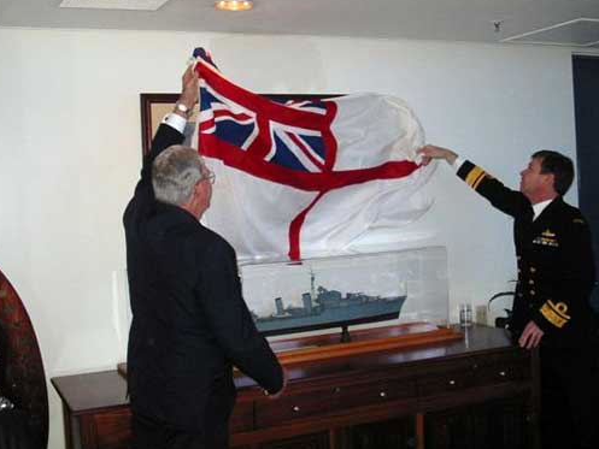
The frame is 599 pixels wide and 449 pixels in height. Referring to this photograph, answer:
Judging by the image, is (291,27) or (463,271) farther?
(463,271)

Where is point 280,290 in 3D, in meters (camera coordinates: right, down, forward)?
(-0.08, 0.26, 3.37)

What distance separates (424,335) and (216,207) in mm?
1089

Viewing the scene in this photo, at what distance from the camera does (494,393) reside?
356 cm

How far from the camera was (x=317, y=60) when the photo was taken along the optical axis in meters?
3.75

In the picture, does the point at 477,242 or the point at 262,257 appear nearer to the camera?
the point at 262,257

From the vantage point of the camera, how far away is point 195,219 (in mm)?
2534

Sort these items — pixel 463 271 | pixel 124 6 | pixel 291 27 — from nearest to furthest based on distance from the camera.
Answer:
pixel 124 6, pixel 291 27, pixel 463 271

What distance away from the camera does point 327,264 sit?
3.47 meters

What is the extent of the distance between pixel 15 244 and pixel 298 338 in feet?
3.95

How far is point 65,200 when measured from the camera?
10.8 feet

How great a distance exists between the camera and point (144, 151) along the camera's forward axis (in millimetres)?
3405

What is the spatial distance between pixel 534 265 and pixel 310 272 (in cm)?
100

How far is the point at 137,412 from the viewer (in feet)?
8.49

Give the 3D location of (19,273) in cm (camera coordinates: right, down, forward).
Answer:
(-105, 19, 323)

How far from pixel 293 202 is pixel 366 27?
2.74 ft

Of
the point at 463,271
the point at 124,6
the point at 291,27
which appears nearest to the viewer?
the point at 124,6

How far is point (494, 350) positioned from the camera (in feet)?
11.6

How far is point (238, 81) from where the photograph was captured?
3.59 metres

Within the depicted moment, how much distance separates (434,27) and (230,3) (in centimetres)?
104

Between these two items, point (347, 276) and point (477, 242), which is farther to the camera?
point (477, 242)

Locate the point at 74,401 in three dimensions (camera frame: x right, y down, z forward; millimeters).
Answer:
(-763, 600, 2899)

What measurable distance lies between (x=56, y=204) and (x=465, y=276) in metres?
1.97
